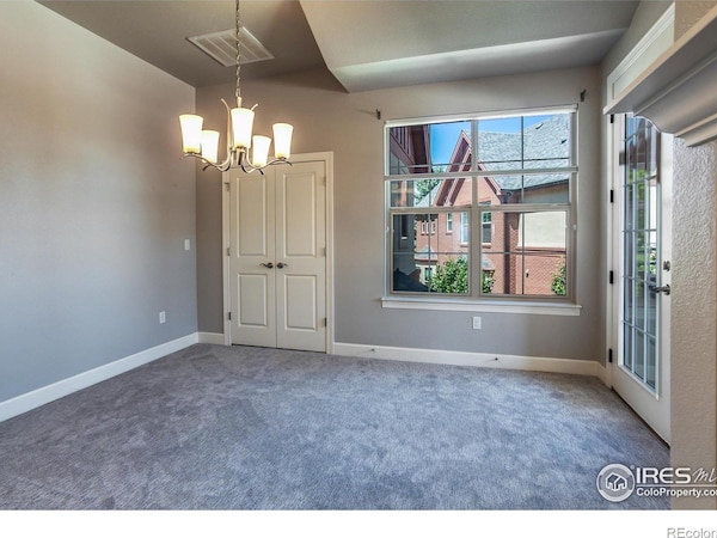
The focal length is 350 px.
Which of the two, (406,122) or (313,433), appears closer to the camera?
(313,433)

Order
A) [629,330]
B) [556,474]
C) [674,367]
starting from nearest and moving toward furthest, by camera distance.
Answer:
[674,367]
[556,474]
[629,330]

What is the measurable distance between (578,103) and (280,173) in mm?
2848

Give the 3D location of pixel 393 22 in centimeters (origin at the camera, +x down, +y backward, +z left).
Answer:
(-180, -258, -26)

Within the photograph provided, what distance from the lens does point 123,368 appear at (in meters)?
3.24

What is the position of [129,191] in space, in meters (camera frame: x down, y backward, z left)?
(-0.72, -3.32, 2.14)

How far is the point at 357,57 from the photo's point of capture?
9.50 feet

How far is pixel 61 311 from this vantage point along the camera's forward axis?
2.77 meters

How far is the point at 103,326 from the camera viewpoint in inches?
122

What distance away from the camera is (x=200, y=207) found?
406 centimetres

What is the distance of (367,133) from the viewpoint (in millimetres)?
3474

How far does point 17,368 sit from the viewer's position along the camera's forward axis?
249 cm

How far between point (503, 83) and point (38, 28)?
367 cm

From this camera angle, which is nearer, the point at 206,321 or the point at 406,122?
the point at 406,122

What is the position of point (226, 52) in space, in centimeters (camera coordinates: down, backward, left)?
(-199, -326, 121)

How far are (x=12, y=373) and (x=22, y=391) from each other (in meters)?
0.15

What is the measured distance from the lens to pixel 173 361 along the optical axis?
137 inches

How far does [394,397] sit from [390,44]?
2711 mm

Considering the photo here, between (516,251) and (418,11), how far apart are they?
209 cm

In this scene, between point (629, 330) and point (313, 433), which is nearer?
point (313, 433)

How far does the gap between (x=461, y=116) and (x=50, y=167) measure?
338 centimetres

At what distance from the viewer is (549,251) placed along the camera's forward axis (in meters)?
3.18

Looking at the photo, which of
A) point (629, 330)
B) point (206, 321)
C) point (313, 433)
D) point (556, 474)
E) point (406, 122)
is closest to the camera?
point (556, 474)
